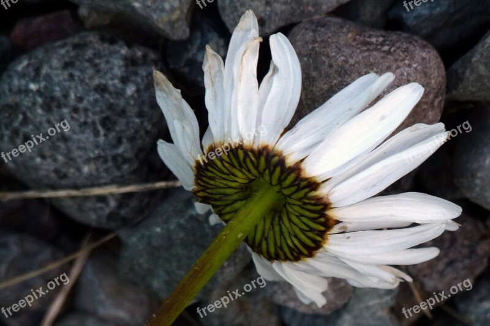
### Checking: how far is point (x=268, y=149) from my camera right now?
0.119 metres

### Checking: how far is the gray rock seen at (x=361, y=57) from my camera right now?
0.132 metres

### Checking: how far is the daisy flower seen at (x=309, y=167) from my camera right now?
0.117 metres

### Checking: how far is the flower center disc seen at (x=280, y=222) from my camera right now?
0.125 metres

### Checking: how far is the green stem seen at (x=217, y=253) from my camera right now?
0.118 metres

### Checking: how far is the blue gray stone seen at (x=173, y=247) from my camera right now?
0.160 metres

